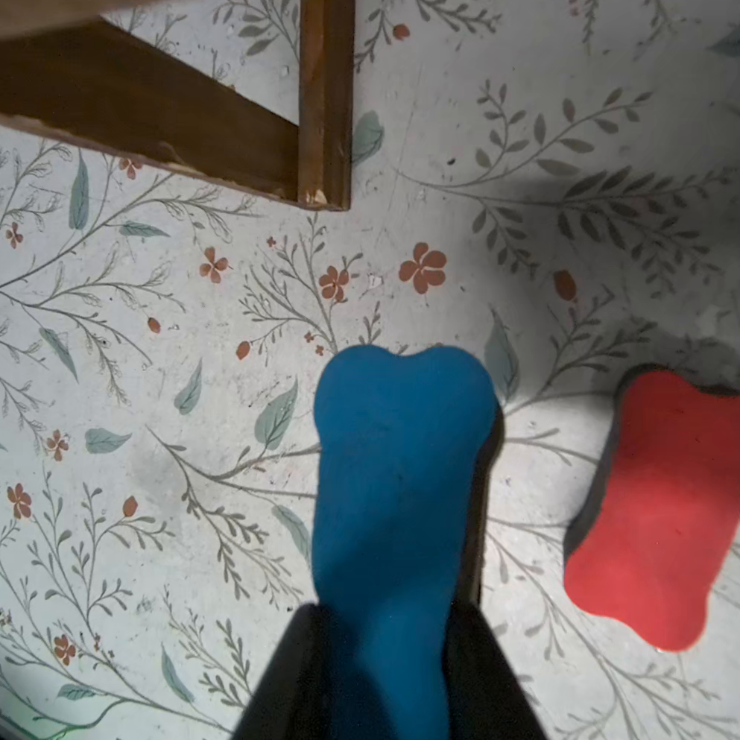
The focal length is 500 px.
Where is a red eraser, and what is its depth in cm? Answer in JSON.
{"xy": [691, 448], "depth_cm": 13.6}
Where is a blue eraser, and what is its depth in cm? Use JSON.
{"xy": [408, 414], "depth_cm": 9.6}
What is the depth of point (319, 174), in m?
0.17
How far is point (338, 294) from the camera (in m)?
0.19
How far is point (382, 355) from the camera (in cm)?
10.1
